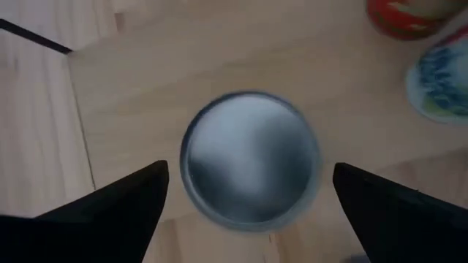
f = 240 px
### If the end effector travels 14 cm straight along where it's pointed, does it stop short of the can at (410, 19)?
no

### In the gripper's own frame, what is the left/right and up/down move toward the can at (410, 19) (cm)? Answer in a sentence.
The gripper is lined up with the can at (410, 19) once it moves 11 cm to the right and 7 cm up.

